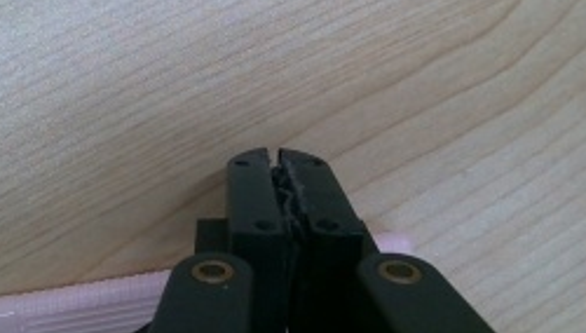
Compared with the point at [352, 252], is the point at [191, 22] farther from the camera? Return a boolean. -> True
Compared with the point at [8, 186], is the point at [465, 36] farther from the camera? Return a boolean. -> True
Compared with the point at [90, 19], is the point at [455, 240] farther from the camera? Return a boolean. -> True
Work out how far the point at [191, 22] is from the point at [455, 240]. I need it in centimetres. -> 8.0 cm
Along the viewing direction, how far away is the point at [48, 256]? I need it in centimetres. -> 10.0 cm
